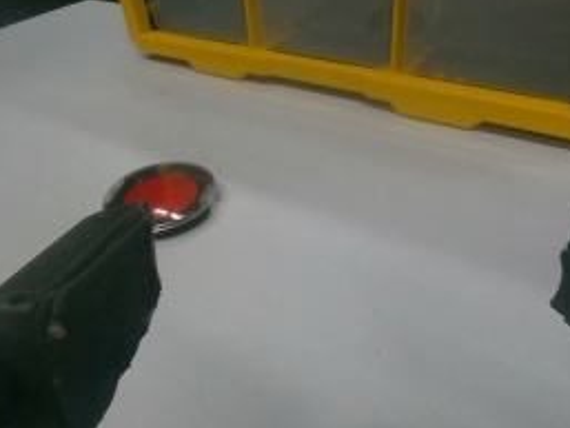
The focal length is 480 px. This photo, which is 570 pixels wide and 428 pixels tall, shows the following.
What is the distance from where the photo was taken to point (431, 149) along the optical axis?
29.7cm

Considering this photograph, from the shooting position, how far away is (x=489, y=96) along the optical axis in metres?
0.293

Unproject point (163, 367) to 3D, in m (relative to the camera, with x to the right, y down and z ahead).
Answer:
(-0.047, 0.059, 0.190)

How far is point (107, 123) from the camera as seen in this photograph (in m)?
0.357

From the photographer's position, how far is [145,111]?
0.366 metres

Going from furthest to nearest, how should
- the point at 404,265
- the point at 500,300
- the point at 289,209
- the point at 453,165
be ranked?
the point at 453,165 → the point at 289,209 → the point at 404,265 → the point at 500,300

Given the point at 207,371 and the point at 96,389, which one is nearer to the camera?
the point at 96,389

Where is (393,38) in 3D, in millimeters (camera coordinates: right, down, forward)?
(72, -116, 313)

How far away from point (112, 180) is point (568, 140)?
0.284 m

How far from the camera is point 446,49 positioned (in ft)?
0.984

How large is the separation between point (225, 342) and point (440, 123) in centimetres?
20.9

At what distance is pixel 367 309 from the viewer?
20.3cm

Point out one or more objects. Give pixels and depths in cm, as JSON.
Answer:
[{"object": "disc", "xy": [163, 196], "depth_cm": 26.6}]

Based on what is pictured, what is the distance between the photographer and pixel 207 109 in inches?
14.31

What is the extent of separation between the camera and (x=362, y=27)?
325mm

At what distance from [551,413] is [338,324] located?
0.268 feet

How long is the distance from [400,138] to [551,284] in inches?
5.43

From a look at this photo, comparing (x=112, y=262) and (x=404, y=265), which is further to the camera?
(x=404, y=265)
